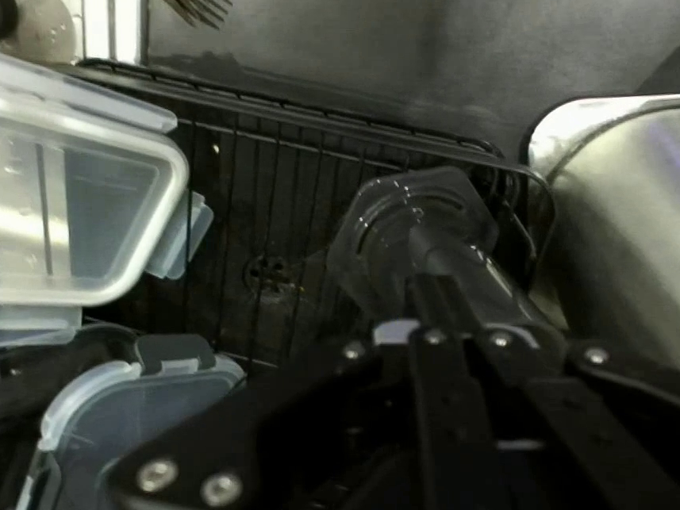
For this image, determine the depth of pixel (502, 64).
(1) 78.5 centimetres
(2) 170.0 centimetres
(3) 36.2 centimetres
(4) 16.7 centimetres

3

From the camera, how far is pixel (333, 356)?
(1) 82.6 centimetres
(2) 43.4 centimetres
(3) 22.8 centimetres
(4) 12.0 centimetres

4

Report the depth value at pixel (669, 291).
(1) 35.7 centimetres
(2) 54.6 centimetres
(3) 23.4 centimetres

3

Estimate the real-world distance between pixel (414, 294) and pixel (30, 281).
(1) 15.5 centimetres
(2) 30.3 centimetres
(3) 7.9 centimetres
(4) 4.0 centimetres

2

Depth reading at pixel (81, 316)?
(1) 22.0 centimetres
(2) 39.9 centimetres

2

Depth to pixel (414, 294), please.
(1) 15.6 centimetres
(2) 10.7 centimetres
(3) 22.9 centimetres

1

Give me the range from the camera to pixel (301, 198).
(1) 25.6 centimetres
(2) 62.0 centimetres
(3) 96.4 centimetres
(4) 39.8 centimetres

4

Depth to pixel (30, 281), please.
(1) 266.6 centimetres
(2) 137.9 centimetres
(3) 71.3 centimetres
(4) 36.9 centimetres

4

